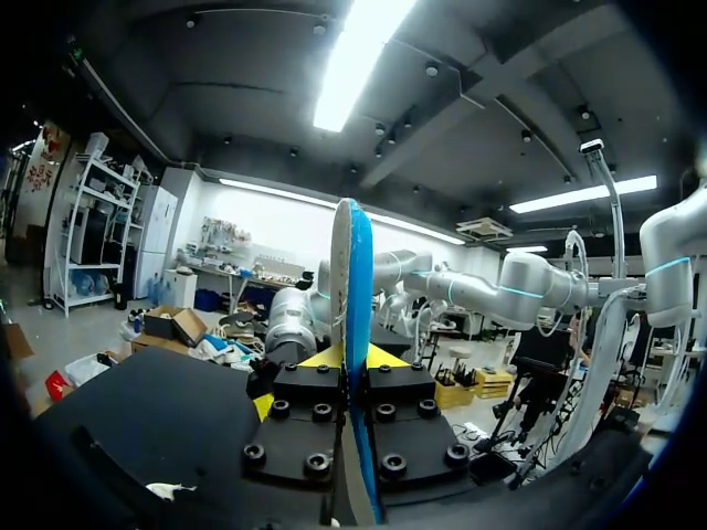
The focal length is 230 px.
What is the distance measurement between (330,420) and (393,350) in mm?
1455

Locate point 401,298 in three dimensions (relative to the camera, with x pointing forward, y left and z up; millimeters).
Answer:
(1480, -296, -258)

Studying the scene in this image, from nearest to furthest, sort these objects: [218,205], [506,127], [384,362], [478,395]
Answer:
[384,362], [478,395], [506,127], [218,205]

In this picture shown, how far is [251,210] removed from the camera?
4.41 metres

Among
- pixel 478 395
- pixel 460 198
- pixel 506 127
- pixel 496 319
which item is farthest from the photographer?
pixel 460 198

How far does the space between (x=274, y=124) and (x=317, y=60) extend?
1.67 m

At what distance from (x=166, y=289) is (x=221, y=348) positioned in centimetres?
265.5

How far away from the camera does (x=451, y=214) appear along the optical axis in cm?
523.6

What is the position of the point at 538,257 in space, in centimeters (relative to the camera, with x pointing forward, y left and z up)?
(43.0, -43.3, 0.2)

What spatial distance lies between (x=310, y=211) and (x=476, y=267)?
14.491ft

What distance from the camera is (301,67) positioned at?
2005 millimetres

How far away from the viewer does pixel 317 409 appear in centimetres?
6.6

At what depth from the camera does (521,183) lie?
3.42m

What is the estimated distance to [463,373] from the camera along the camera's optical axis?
2.01 metres

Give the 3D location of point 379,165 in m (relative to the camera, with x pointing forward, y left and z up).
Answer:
(3.629, -0.390, 1.548)

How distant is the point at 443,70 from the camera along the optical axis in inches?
69.56

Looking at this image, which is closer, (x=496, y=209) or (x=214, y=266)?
(x=214, y=266)

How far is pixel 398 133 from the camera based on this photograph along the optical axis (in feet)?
9.73

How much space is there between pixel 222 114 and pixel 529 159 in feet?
16.66

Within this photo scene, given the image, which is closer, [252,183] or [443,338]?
[252,183]

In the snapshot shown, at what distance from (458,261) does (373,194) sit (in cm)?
301.7

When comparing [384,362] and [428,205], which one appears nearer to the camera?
[384,362]

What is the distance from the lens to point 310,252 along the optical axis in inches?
184.41
